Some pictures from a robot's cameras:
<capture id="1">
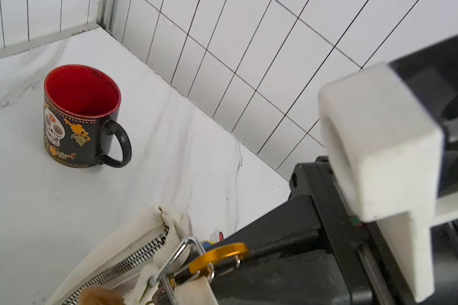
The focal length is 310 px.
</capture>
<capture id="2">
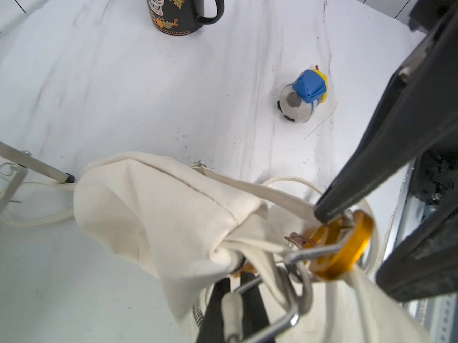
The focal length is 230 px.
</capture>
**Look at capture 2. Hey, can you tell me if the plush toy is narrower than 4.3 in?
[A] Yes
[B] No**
[A]

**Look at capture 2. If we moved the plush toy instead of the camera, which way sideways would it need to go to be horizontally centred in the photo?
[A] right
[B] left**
[B]

